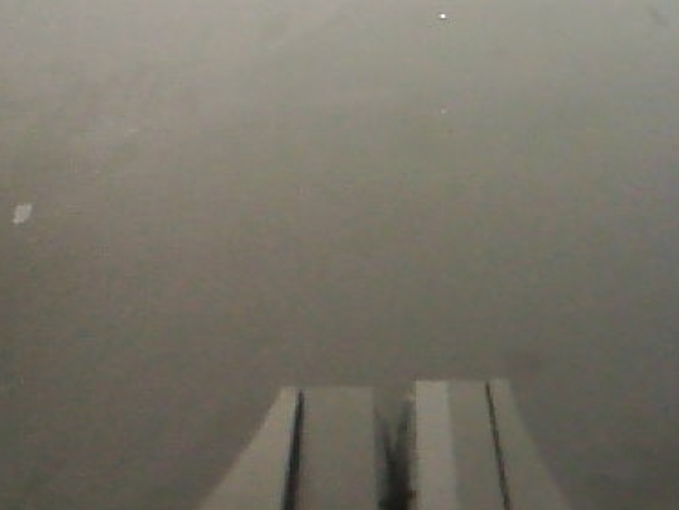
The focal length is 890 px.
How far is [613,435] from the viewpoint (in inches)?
10.64

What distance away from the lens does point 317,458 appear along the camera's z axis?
0.324 feet

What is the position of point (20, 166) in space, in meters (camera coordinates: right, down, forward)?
(-0.149, -0.042, 0.428)

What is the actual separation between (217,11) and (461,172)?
243mm

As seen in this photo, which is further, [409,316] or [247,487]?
[409,316]

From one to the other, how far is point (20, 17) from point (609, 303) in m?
0.43

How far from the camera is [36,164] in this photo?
42.8 cm

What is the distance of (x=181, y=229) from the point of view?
37.6cm

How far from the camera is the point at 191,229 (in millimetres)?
376

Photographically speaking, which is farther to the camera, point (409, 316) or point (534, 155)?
point (534, 155)

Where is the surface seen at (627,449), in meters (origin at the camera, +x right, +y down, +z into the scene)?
(0.086, 0.058, 0.265)

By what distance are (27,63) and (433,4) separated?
242mm

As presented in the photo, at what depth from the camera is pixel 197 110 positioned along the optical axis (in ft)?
1.51

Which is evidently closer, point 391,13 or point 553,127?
point 553,127

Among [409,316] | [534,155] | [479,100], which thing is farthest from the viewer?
[479,100]

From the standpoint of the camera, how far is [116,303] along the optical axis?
0.34 m

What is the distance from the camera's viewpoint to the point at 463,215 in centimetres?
36.8

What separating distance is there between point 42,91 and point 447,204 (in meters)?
0.25

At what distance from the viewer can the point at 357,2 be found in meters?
0.56

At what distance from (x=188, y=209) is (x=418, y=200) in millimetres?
100

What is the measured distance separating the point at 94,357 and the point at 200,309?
0.04 m

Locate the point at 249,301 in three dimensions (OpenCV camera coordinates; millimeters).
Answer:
(-33, 17, 336)

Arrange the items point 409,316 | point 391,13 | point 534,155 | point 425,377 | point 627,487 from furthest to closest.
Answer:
point 391,13
point 534,155
point 409,316
point 425,377
point 627,487
